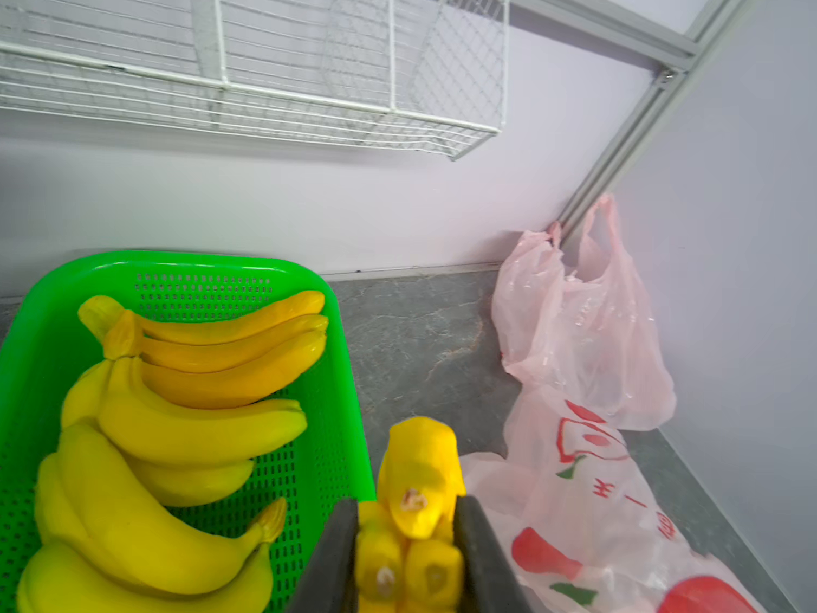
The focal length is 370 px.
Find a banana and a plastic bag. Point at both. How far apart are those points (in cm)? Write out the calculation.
Banana: at (184, 561), depth ~ 24.4 cm
Plastic bag: at (596, 550), depth ~ 22.3 cm
Offset in the image plane ~ 26.5 cm
Depth offset = 24.4 - 22.3 = 2.1 cm
Distance = sqrt(offset in the image plane**2 + depth offset**2) = sqrt(26.5**2 + 2.1**2) = 26.6 cm
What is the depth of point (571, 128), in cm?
59.0
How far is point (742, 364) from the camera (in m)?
0.54
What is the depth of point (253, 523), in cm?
30.1
